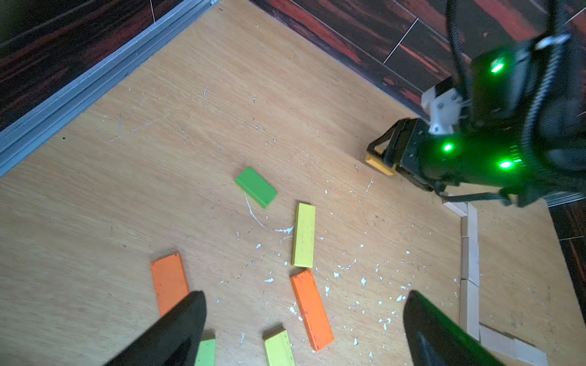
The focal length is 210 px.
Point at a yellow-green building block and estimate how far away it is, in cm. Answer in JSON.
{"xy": [206, 349], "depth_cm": 21.9}
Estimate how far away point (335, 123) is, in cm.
44.0
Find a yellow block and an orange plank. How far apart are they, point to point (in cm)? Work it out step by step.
Yellow block: at (304, 235), depth: about 30.7 cm
Orange plank: at (316, 322), depth: about 26.9 cm
Difference in the image plane: about 9.9 cm
Depth difference = 30.7 - 26.9 = 3.8 cm
Distance = sqrt(difference in the image plane^2 + depth difference^2) = sqrt(9.9^2 + 3.8^2) = 10.6 cm
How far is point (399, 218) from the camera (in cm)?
40.6
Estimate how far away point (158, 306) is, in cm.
22.8
